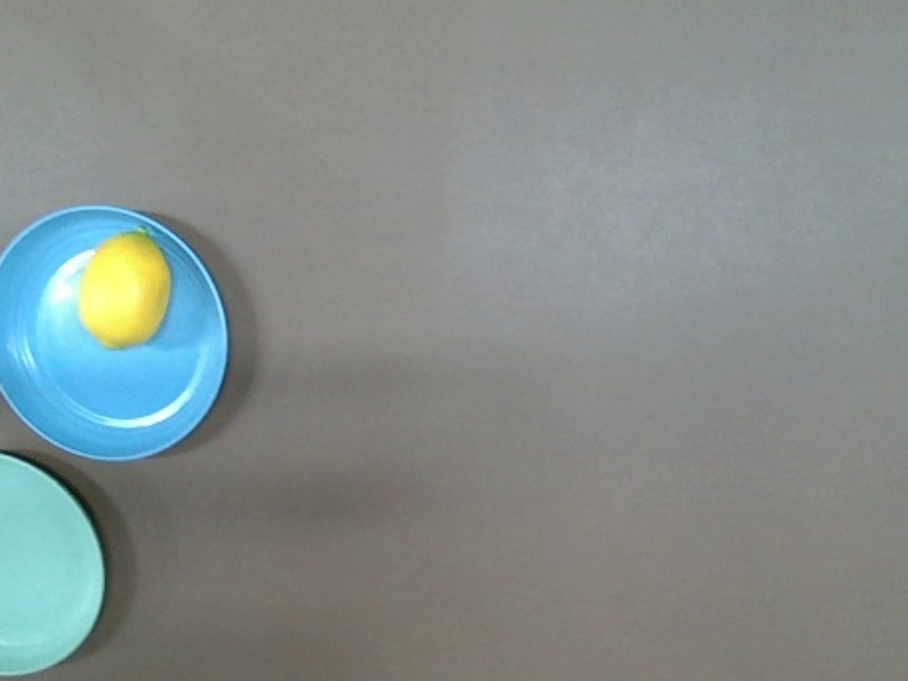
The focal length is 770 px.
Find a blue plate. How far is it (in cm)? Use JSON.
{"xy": [95, 400], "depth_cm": 62.2}
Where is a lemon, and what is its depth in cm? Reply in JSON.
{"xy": [127, 286], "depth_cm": 54.3}
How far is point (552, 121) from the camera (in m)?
0.563
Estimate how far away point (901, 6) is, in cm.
52.7
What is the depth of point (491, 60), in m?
0.560
